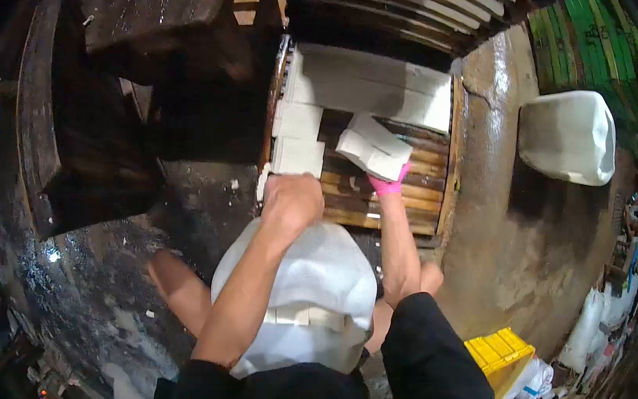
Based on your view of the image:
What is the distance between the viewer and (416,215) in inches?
26.05

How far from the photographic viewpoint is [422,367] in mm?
233

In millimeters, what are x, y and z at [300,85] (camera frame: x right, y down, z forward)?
(-49, -299, 580)

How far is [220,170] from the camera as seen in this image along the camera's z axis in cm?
67.6

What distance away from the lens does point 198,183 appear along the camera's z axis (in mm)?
673

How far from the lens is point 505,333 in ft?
2.66

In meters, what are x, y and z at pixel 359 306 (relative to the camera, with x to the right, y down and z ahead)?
(0.064, 0.171, 0.353)

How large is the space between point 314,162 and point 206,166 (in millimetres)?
336

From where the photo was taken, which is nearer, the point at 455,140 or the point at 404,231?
the point at 404,231

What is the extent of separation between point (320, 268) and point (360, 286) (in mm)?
78

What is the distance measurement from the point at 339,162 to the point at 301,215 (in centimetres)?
37.9

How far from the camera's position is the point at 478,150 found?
2.258 ft

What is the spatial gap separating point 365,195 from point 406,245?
0.24 metres

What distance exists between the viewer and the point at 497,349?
729mm

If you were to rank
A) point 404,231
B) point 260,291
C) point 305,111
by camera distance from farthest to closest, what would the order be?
point 305,111 > point 404,231 > point 260,291

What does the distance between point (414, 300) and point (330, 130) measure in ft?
1.51

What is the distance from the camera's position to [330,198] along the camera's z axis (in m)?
0.70

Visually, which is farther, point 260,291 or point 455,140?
point 455,140

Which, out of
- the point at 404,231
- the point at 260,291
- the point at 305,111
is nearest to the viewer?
the point at 260,291

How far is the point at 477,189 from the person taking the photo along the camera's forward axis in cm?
70.4

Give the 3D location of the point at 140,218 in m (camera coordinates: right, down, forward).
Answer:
(-0.622, 0.065, 0.663)

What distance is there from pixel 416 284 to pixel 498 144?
635 millimetres

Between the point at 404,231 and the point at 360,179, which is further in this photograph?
the point at 360,179
